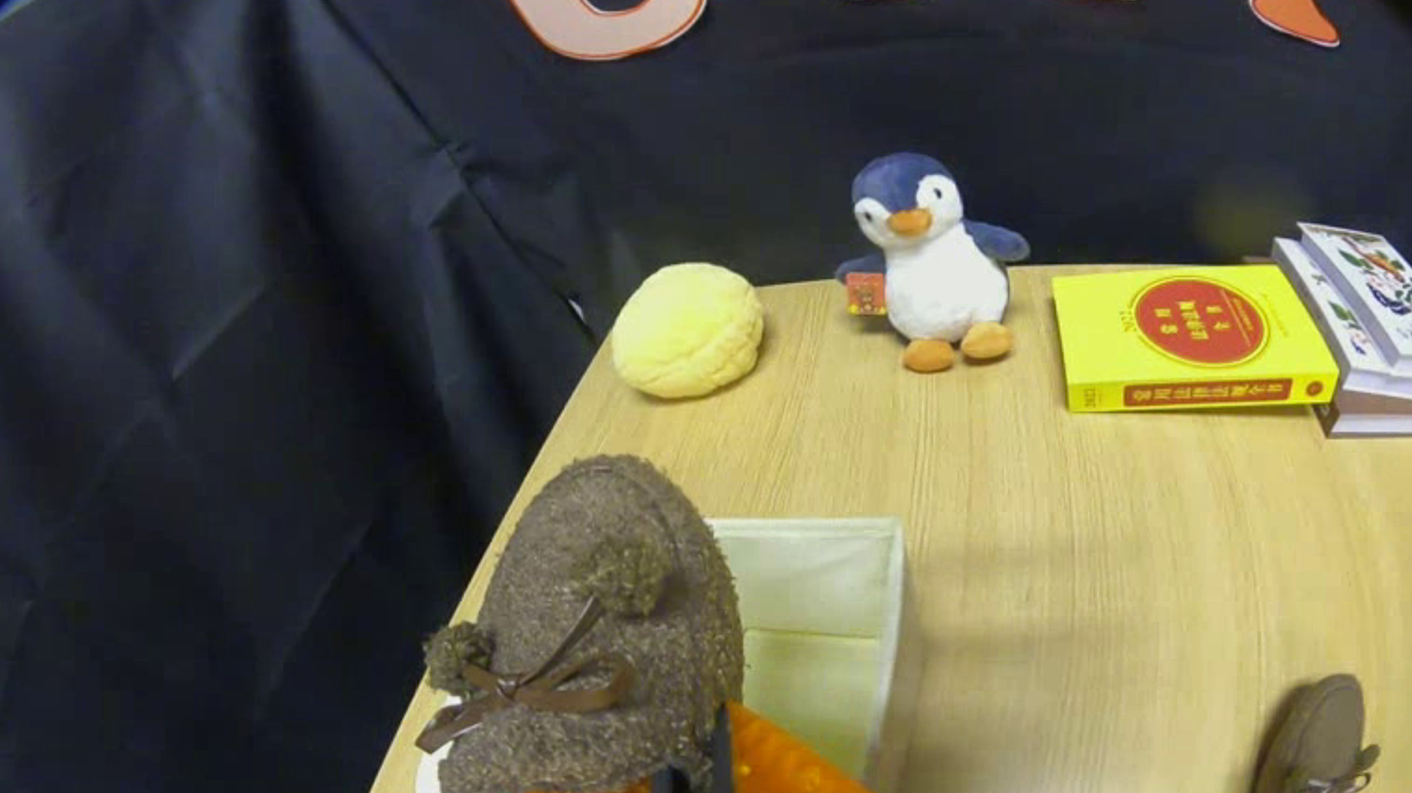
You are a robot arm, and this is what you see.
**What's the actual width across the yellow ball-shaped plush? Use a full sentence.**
For the yellow ball-shaped plush, the width is 15 cm.

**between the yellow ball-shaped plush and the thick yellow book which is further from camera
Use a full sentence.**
Between the yellow ball-shaped plush and the thick yellow book, the object deeper in the scene is the yellow ball-shaped plush.

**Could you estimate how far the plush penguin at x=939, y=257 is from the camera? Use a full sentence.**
Relative to the camera, the plush penguin at x=939, y=257 sits at a depth of 49 cm.

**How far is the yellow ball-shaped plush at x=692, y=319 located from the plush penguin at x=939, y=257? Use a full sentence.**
The actual distance between the yellow ball-shaped plush at x=692, y=319 and the plush penguin at x=939, y=257 is close to 25 cm.

